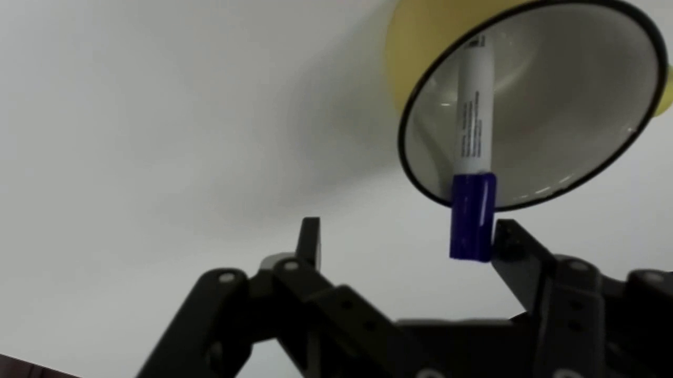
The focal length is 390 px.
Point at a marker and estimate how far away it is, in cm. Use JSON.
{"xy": [476, 120], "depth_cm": 17.2}
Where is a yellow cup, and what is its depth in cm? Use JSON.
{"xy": [428, 46], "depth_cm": 14.1}
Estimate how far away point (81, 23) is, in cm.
19.8
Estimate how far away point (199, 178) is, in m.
0.28
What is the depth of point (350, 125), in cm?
25.4
